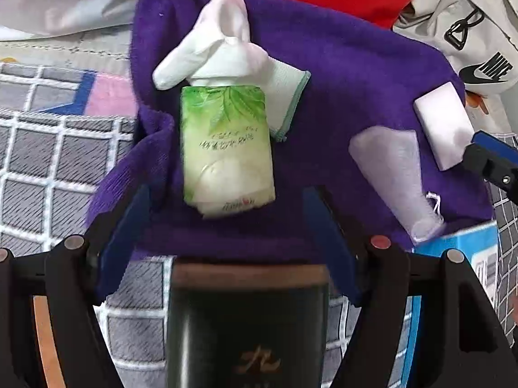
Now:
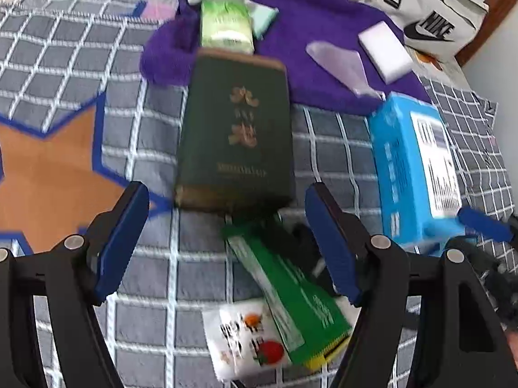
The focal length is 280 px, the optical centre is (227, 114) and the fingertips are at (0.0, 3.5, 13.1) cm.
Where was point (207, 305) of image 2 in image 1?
out of view
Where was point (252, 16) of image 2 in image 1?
[269, 102]
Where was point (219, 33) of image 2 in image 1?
[215, 170]
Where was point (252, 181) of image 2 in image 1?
out of view
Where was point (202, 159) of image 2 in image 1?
out of view
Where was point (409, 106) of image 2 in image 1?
[472, 245]
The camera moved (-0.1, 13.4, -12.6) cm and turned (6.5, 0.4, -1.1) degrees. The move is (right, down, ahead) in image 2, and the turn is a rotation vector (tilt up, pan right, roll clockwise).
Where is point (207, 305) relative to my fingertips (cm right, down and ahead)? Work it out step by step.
Match in image 1: out of view, so can't triangulate
Estimated depth ≈ 16.8 cm
Right of the camera ≈ -1.4 cm
Down from the camera ≈ 13.8 cm
From the fingertips = (right, down, depth) - fingertips = (-1.4, 13.8, 16.8) - (0.0, 3.5, 13.1) = (-1.4, 10.3, 3.7) cm
Between the fingers? no
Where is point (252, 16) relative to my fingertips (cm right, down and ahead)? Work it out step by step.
Match in image 1: (269, 102)
Lens distortion: small
Without the rotation = (269, 102) rotated by (-6.5, -0.4, 1.1) degrees = (267, 135)
Disparity in y = 135 - 16 = 119 px
Pixels from centre = 135 - 114 = 21 px
Depth = (focal length × move down - pixels from centre × move ahead) / disparity = (280 × 13.4 - 21 × (-12.6)) / 119 = (3752 - (-264.6)) / 119 = 4016.6 / 119 = 33.8 cm
Right of the camera ≈ 3.2 cm
Down from the camera ≈ -12.5 cm
From the fingertips = (right, down, depth) - fingertips = (3.2, -12.5, 33.8) - (0.0, 3.5, 13.1) = (3.2, -16.0, 20.7) cm
Between the fingers? no
